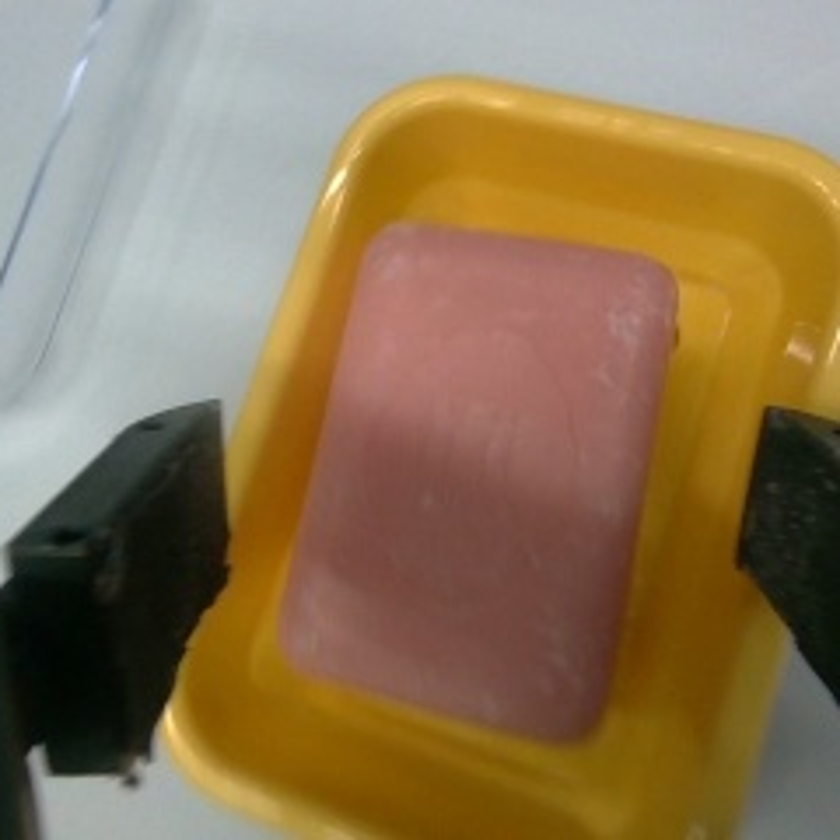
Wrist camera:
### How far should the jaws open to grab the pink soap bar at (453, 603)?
around 5.0 centimeters

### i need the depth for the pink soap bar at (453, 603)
around 11.3 centimeters

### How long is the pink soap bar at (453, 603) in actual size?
around 7.4 centimeters

